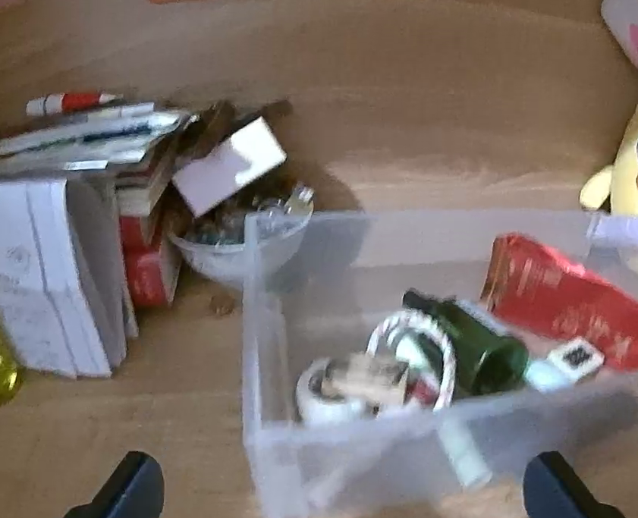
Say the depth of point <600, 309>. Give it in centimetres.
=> 25.9 centimeters
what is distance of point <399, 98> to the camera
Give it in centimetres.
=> 37.0 centimeters
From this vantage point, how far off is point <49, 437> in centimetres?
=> 23.0 centimeters
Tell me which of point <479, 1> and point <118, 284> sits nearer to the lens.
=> Point <118, 284>
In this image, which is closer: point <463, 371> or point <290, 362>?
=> Point <463, 371>
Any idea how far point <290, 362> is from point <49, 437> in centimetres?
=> 15.9 centimeters
